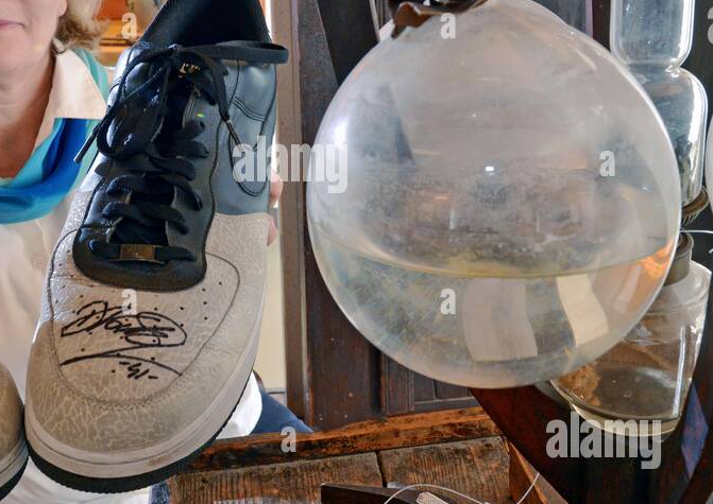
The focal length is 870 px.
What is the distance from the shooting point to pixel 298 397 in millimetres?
1590

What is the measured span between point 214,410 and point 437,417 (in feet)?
1.20

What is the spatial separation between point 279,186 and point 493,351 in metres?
0.52

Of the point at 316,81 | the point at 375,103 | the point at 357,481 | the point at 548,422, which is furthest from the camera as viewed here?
the point at 316,81

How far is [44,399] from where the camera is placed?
1.84 ft

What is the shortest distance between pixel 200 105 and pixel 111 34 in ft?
4.16

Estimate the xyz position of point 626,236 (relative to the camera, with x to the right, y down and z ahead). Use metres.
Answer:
(0.11, -0.01, 0.36)

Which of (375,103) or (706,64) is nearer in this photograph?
(375,103)

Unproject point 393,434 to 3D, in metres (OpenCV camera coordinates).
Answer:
(0.04, 0.19, 0.90)

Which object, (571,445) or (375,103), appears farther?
(571,445)

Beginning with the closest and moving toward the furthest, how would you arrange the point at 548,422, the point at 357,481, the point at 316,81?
the point at 548,422
the point at 357,481
the point at 316,81

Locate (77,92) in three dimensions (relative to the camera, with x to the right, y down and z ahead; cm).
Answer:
(-30, -17, 91)

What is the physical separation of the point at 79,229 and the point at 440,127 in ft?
1.31

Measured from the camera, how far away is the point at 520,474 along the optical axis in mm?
811

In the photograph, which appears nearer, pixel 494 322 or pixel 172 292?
pixel 494 322

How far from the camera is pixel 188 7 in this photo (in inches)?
29.2

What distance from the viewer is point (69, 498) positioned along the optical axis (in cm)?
93

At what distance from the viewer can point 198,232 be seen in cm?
67

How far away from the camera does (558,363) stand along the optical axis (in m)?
0.40

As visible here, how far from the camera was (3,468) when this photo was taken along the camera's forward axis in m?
0.56

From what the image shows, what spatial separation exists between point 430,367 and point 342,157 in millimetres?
110

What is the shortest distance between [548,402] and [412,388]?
25.8 inches

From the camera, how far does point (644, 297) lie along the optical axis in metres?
0.40
